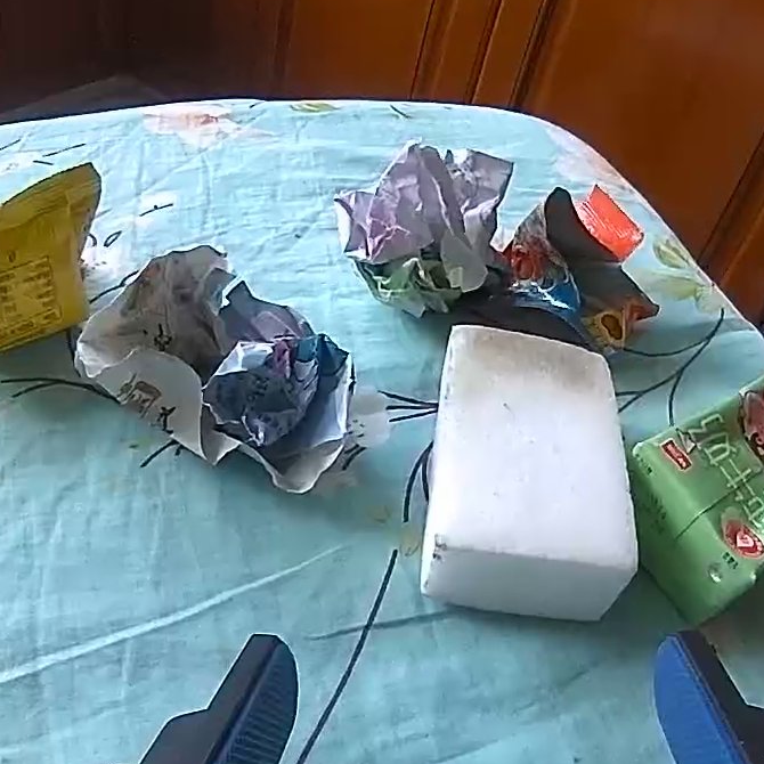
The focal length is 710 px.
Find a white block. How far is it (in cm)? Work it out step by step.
Pixel: (531, 530)
Endpoints: (431, 462), (627, 483)
Span in pixels = sqrt((627 - 431)^2 + (483 - 462)^2) = 197 px
Actual span ≈ 5.4 cm
Depth = focal length * actual span / span in pixels = 710 * 5.4 / 197 = 19.5 cm
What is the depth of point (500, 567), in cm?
18.0
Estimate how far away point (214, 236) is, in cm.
27.0
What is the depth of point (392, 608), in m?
0.198
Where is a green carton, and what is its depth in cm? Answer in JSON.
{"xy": [734, 479], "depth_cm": 20.3}
